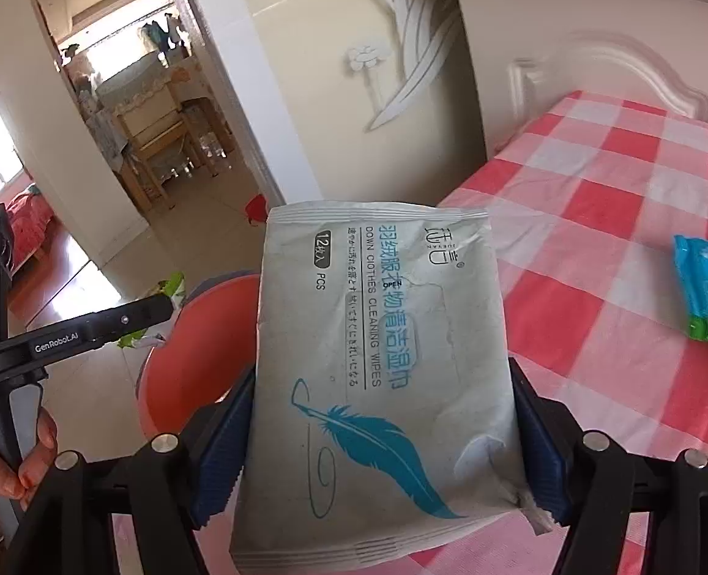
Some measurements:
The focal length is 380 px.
distance from the pale grey wipes pack at pixel 379,359 to point 137,417 is roughly one hundred twenty-five centimetres
distance from the red checked tablecloth at pixel 631,249 to the basin at pixel 190,352 is roughly forty-six centimetres
distance from point 257,550 to point 470,485 is roughly six centimetres
distance from point 483,156 to point 398,168 is roughly twenty-five centimetres
distance from point 321,38 to point 527,409 is roughly forty-eight centimetres
The camera is separated from the basin at pixel 190,352 by forty-two centimetres.
